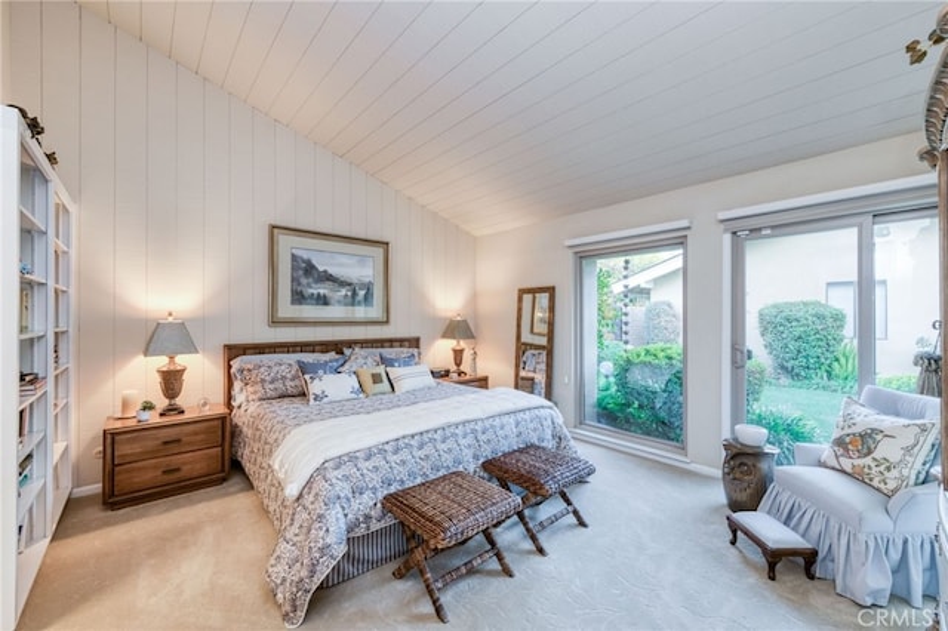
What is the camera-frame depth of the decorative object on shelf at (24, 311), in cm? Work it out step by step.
Edges: (25, 288), (23, 333)
Actual size across the line of sight: about 24.5 cm
Size in the image = sqrt((25 - 23)^2 + (333 - 288)^2) = 45 px
Focal length: about 410 px
Distance from the camera = focal length * actual size / size in the image = 410 * 24.5 / 45 = 223.2 cm
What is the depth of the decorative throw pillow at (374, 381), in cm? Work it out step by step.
Edges: (359, 383), (388, 378)
Actual size across the line of sight: about 26.8 cm
Size in the image = sqrt((388 - 359)^2 + (383 - 378)^2) = 29 px
Distance from the camera = focal length * actual size / size in the image = 410 * 26.8 / 29 = 378.9 cm
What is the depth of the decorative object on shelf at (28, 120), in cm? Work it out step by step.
Edges: (10, 103), (38, 137)
Actual size across the line of sight: about 21.0 cm
Size in the image = sqrt((38 - 10)^2 + (137 - 103)^2) = 44 px
Distance from the camera = focal length * actual size / size in the image = 410 * 21.0 / 44 = 195.7 cm
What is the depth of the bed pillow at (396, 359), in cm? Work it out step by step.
Edges: (380, 359), (418, 359)
Actual size across the line of sight: about 39.0 cm
Size in the image = 418 - 380 = 38 px
Distance from the camera = focal length * actual size / size in the image = 410 * 39.0 / 38 = 420.8 cm
